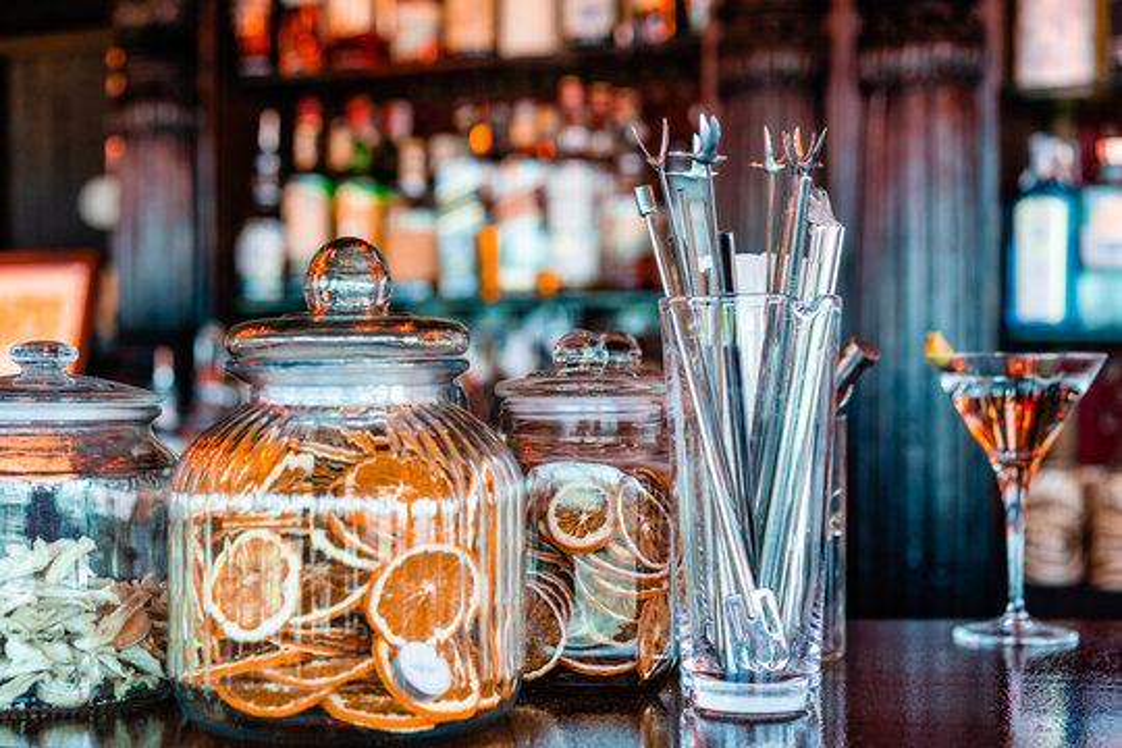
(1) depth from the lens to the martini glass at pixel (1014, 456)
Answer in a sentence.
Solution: The martini glass at pixel (1014, 456) appears at a camera distance of 1.324 m.
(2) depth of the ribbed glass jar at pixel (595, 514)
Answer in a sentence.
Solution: The ribbed glass jar at pixel (595, 514) appears at a camera distance of 1.088 m.
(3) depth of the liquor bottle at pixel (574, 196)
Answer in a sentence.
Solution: The liquor bottle at pixel (574, 196) appears at a camera distance of 2.907 m.
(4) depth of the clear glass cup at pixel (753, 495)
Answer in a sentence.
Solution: The clear glass cup at pixel (753, 495) appears at a camera distance of 1.018 m.
